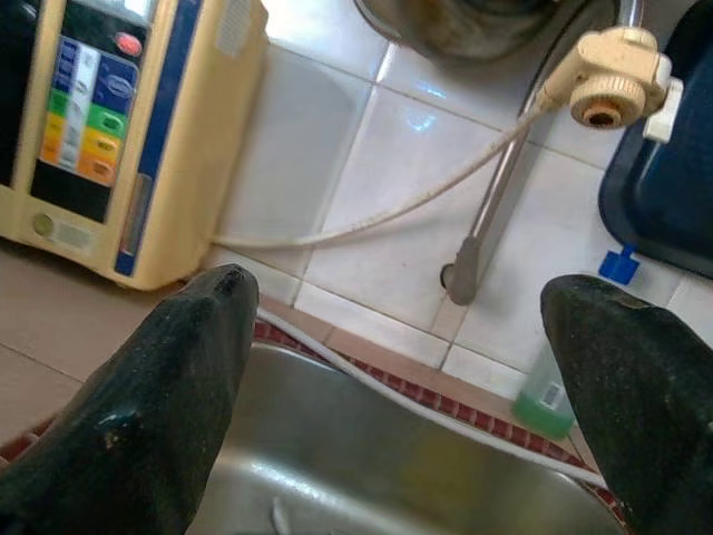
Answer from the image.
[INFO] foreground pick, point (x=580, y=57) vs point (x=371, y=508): Point (x=580, y=57).
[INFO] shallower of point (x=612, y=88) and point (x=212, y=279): Point (x=212, y=279).
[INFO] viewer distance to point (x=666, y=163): 42.6 cm.
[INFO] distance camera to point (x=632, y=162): 44.7 cm.
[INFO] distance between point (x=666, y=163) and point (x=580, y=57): 21.3 cm.
